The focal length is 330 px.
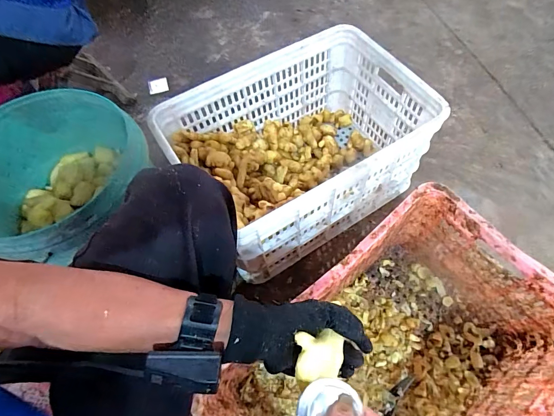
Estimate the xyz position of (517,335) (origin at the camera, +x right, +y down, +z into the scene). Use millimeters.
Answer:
(477, 253, 619)

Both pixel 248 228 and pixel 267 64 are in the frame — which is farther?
pixel 267 64

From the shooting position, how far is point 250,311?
36.6cm

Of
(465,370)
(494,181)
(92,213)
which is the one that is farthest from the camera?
(494,181)

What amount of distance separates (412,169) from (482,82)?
53.9 cm

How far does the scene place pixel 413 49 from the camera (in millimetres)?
1105

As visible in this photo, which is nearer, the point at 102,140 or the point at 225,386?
the point at 225,386

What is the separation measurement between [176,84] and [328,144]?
54.9 centimetres

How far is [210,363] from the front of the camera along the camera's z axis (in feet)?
1.069

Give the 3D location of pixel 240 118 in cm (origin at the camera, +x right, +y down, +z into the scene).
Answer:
(-8.6, -21.7, 82.4)

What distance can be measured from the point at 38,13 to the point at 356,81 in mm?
708

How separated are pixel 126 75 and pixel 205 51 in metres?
0.279

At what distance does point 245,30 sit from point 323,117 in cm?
52.5

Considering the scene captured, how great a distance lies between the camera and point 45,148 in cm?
71.5

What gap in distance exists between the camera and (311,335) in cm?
36.4

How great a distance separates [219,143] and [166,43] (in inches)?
28.35

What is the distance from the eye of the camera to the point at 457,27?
1162 millimetres

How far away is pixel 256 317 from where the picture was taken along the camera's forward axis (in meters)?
0.364

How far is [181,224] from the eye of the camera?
385 millimetres

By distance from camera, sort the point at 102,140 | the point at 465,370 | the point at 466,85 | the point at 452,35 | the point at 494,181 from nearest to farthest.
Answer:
the point at 465,370, the point at 102,140, the point at 494,181, the point at 466,85, the point at 452,35

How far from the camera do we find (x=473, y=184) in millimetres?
857

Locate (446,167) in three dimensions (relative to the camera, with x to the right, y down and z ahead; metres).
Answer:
(0.474, -0.113, 0.892)

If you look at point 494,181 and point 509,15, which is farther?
point 509,15
